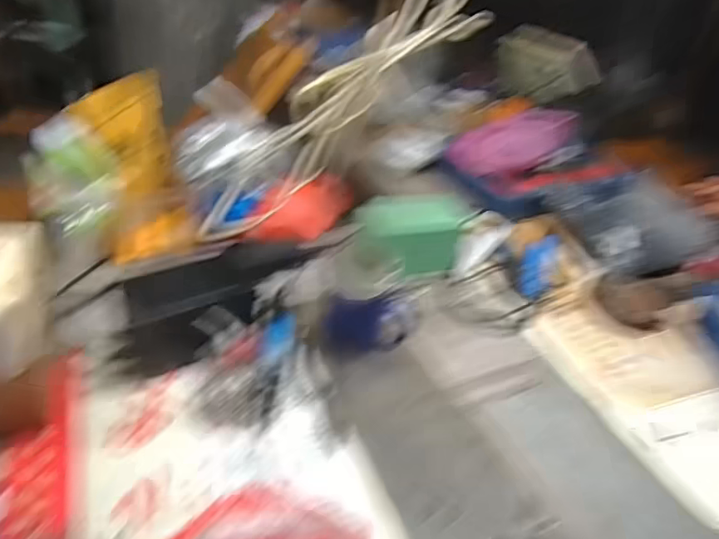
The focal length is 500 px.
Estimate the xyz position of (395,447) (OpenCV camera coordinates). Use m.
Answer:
(0.040, 0.201, 0.565)

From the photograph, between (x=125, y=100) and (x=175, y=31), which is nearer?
(x=125, y=100)

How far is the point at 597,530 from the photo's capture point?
0.513 metres

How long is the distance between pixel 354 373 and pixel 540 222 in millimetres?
571

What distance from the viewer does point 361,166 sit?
3.845ft

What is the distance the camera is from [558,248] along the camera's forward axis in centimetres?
95.8

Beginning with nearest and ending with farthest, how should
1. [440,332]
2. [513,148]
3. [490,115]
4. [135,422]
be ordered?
[135,422], [440,332], [513,148], [490,115]

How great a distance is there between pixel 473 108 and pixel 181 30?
95.5 cm

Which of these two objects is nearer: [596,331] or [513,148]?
[596,331]

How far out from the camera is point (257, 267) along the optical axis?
72.0 centimetres

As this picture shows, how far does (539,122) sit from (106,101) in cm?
83.0

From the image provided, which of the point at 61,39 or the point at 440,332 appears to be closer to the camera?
the point at 440,332

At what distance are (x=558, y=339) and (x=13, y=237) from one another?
711 millimetres

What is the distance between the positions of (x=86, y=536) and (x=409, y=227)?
0.602 m

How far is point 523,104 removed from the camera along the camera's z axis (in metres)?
1.453

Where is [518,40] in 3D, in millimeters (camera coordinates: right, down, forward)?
(458, -662, 1437)

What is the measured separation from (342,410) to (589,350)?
15.60 inches

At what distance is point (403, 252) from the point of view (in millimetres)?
847

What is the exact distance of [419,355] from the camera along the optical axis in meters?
0.673

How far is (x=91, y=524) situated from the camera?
452 mm

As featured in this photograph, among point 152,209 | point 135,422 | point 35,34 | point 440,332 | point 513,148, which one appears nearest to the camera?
point 135,422

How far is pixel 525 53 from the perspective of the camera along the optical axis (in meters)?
1.416

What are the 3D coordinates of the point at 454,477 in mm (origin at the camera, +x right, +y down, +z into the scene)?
(104, 229, 552)
